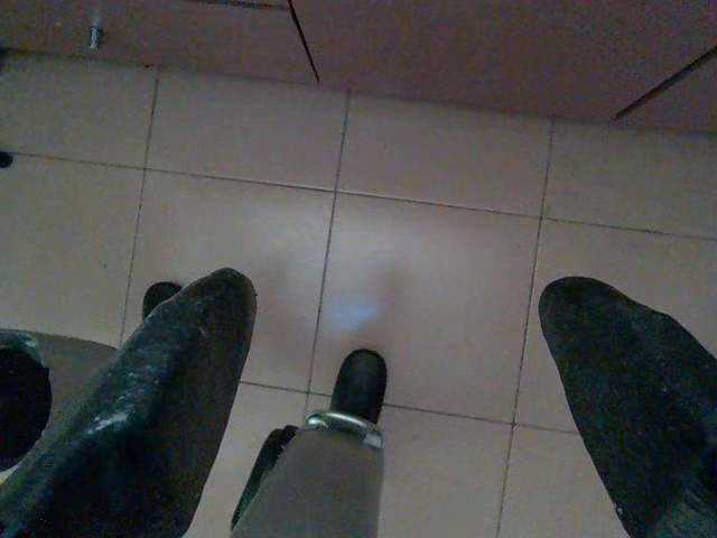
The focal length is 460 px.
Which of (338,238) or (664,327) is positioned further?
(338,238)

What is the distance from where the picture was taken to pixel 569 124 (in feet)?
2.120

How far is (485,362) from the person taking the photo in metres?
0.642

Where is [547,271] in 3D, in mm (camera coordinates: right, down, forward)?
(267, 13, 641)

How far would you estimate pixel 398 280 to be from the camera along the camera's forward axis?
2.140 ft

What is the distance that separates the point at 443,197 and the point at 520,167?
0.119 meters

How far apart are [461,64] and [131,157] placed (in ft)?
1.628

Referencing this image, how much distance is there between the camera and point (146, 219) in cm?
67.2

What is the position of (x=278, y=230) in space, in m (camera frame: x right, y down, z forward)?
(-0.121, -0.048, 0.664)

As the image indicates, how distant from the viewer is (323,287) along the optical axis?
2.160ft

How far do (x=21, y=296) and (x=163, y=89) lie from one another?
15.11 inches

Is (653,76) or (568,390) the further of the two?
(653,76)

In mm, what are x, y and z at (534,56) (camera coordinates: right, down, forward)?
(179, -211, 459)

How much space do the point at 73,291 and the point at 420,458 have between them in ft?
1.892

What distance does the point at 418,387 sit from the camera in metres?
0.649

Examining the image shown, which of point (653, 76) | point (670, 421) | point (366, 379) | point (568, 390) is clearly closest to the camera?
point (670, 421)

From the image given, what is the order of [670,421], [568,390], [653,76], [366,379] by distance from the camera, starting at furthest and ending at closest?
[366,379]
[653,76]
[568,390]
[670,421]

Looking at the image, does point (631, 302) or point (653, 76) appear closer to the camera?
point (631, 302)

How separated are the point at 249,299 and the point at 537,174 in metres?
0.631

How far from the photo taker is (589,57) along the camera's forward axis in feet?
1.464

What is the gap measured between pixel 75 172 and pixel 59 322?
0.230m

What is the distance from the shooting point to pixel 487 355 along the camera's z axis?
25.28 inches

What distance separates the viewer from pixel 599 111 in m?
0.588
